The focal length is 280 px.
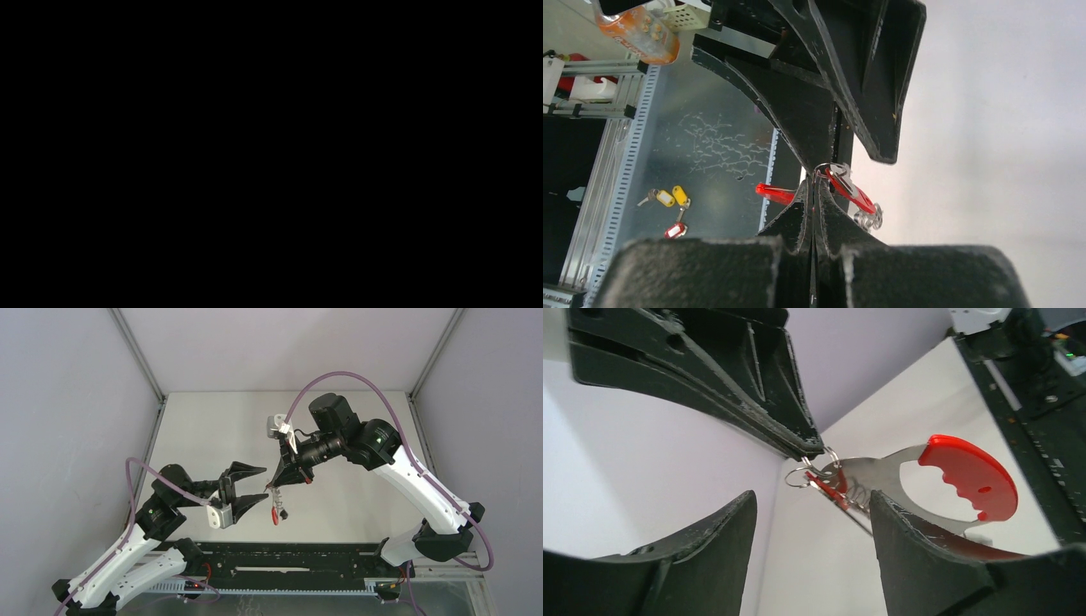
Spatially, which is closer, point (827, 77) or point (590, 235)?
point (827, 77)

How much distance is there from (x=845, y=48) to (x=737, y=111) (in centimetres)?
51.3

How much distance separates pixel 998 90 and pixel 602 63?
0.93 m

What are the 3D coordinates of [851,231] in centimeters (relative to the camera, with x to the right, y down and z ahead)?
(1.0, 2.3, 8.1)

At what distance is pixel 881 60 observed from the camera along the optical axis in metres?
0.14

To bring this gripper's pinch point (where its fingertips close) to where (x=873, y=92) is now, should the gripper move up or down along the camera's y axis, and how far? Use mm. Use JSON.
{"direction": "up", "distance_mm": 46}

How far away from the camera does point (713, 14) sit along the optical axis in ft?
0.53

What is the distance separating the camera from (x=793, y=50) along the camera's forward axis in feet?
0.59

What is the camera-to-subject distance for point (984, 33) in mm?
520

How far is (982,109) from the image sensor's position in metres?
0.49

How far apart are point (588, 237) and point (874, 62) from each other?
765mm

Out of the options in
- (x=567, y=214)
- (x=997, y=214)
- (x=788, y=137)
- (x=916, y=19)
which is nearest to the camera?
(x=916, y=19)

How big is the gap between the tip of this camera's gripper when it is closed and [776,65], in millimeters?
90

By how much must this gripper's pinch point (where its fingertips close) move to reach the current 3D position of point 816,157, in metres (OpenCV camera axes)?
(0.001, -0.015, 0.038)

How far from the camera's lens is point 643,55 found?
2.087 feet

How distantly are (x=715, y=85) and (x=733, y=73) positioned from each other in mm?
498

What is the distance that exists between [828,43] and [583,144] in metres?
0.89

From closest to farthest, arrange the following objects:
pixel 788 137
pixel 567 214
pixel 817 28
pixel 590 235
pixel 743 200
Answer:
pixel 817 28
pixel 788 137
pixel 743 200
pixel 590 235
pixel 567 214

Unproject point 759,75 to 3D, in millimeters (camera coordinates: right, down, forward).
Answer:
(-37, -51, 180)

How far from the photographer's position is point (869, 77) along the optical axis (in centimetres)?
12.9

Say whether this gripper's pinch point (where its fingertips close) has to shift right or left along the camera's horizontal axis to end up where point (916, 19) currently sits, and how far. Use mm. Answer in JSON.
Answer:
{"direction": "right", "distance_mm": 51}

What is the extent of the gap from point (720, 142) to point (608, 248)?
1.117 ft

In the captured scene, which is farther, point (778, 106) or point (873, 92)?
point (778, 106)

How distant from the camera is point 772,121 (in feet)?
0.61

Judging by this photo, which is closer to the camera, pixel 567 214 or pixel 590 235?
pixel 590 235

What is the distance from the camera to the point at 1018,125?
0.47 m

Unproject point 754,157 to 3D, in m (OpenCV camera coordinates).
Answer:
(-0.127, 0.007, 0.565)
